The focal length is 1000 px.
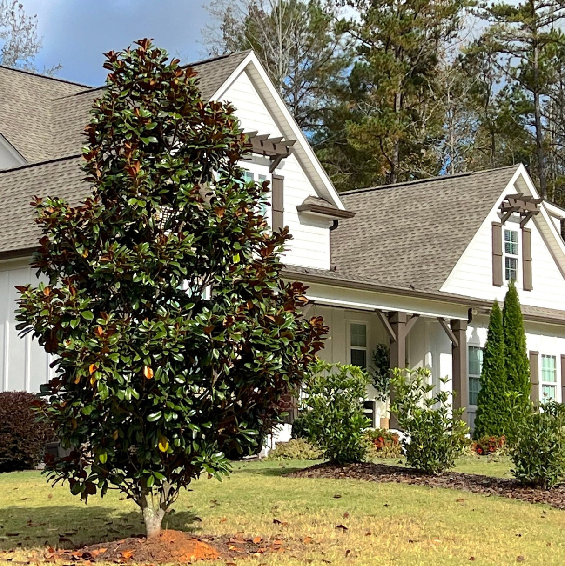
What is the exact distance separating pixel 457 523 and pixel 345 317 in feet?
43.9

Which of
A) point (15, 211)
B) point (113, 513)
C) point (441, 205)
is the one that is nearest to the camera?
point (113, 513)

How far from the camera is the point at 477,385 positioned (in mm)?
25469

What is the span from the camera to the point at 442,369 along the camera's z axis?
24.5 meters

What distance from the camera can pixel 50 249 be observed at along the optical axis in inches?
353

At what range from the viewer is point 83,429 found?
8.52 m

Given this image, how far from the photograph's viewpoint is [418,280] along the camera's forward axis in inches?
985

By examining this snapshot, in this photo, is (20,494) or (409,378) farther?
(409,378)

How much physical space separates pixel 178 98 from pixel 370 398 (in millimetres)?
15944

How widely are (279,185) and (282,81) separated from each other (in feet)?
68.9

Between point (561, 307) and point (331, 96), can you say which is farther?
point (331, 96)

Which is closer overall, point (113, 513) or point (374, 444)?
point (113, 513)

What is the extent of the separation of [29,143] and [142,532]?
49.6ft

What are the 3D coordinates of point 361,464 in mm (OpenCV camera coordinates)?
(1202, 2749, 15094)

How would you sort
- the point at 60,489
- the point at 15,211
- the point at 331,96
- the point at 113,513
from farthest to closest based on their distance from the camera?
1. the point at 331,96
2. the point at 15,211
3. the point at 60,489
4. the point at 113,513

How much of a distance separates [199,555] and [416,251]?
18.5 m

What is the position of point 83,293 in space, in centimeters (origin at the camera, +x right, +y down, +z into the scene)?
(-175, 9, 877)

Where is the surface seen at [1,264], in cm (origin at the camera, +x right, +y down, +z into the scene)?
(-505, -33, 1792)

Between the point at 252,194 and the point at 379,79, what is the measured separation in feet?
110

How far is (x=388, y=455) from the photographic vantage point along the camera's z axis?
61.0 feet

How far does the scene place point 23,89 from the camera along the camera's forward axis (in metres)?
26.1

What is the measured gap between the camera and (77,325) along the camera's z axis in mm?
8398

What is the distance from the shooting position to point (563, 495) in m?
13.0
